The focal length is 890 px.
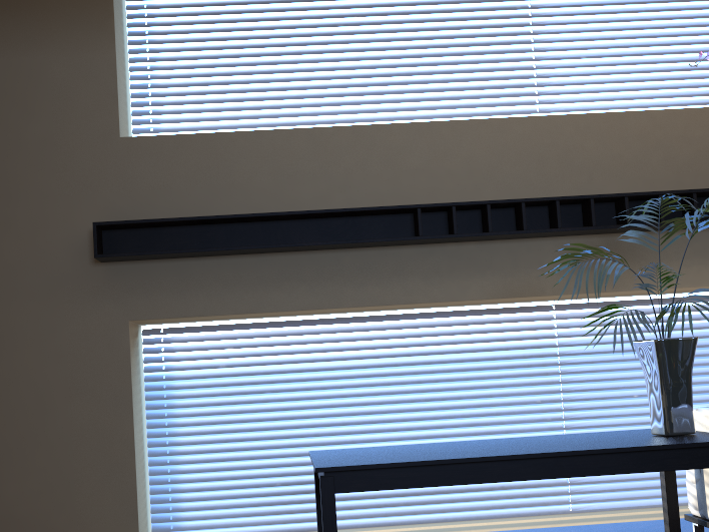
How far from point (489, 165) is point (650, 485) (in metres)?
2.34

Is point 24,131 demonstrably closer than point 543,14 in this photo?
Yes

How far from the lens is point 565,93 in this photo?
20.1 feet

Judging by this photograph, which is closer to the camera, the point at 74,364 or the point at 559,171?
the point at 74,364

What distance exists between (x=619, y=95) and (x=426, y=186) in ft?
5.25

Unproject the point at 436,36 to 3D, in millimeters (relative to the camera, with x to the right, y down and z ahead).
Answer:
(545, -1538, 6102)

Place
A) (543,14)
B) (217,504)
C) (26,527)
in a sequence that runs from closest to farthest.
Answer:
(26,527) → (217,504) → (543,14)

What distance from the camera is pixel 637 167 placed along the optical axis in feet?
18.8

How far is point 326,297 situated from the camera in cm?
546

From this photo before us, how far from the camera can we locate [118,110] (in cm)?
551

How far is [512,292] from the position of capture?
5557 millimetres

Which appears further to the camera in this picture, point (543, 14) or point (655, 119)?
point (543, 14)

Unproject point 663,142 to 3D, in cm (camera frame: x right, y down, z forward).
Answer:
(195, -77, 576)

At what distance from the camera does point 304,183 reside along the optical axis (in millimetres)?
5542

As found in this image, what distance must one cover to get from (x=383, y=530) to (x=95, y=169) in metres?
2.87

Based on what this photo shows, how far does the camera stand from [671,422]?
4161 mm

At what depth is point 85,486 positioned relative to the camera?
520cm

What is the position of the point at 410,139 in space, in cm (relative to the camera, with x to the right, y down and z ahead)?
(35, -79, 563)

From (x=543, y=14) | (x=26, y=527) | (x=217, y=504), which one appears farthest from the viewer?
(x=543, y=14)

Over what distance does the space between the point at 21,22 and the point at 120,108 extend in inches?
31.5

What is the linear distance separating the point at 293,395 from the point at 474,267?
1418 millimetres

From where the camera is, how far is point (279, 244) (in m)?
5.27

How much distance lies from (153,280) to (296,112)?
150 cm
